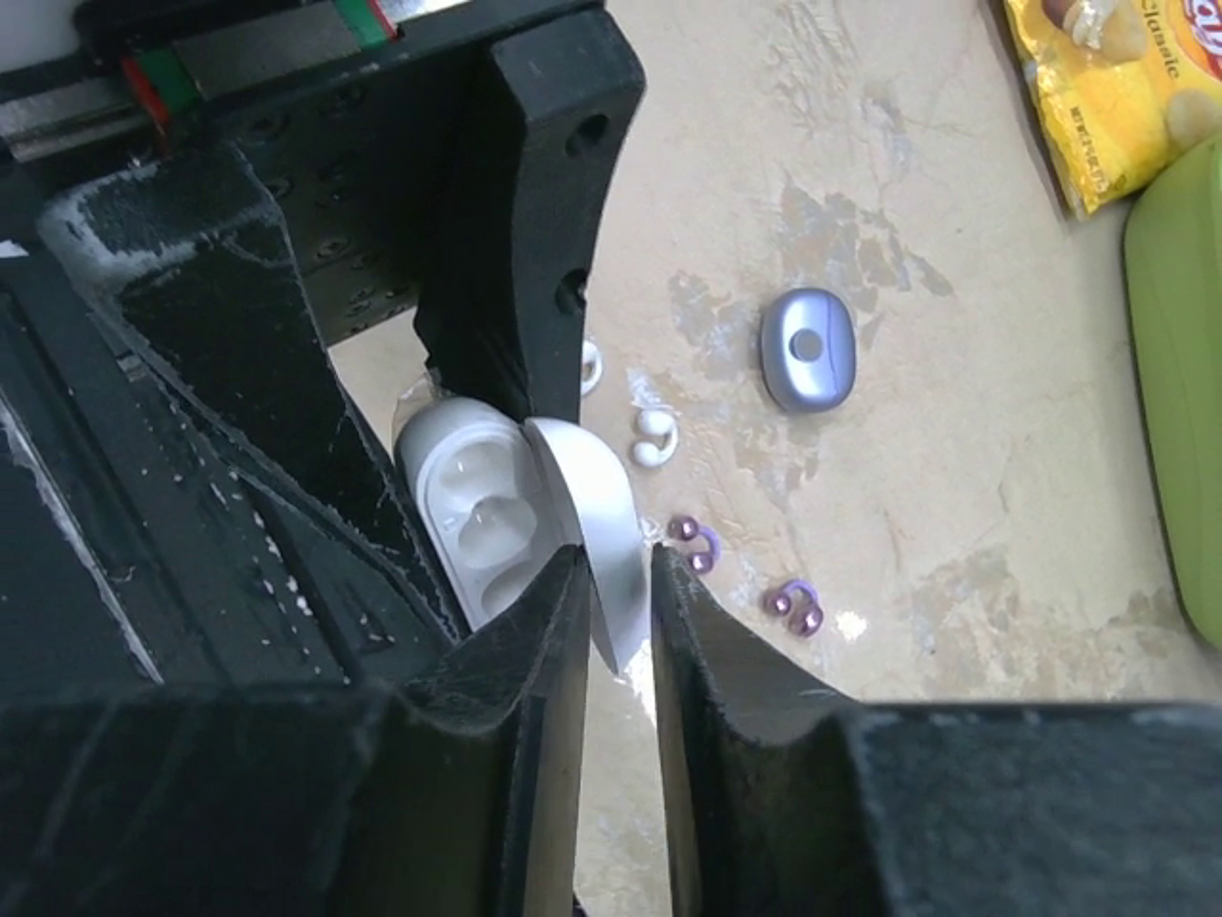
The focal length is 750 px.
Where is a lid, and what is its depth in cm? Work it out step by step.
Location: (587, 482)
Opposite edges: (565, 422), (639, 646)
Apparent size = √((639 - 565)² + (646 - 422)²) = 236 px
Physical size ≈ 4.9 cm
Distance = focal length × physical size / apparent size = 750 × 4.9 / 236 = 15.6 cm
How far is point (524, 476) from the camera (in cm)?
15.0
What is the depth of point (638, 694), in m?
0.364
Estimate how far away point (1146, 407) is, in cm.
45.8
